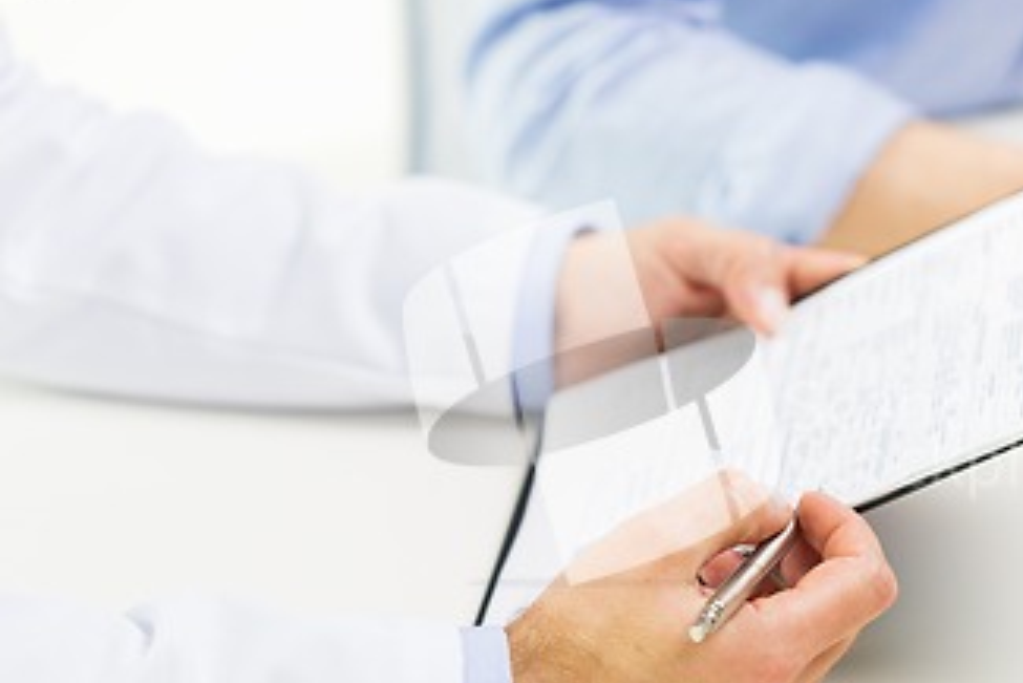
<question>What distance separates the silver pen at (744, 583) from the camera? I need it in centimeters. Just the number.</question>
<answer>87.4</answer>
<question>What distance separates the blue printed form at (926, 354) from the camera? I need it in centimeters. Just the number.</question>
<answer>99.9</answer>
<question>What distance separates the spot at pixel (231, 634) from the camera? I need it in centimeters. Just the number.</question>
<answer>84.3</answer>
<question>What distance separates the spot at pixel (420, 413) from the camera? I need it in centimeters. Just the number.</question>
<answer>112.5</answer>
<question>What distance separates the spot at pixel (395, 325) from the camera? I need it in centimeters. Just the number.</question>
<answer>113.2</answer>
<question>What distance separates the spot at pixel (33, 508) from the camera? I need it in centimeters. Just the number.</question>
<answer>103.6</answer>
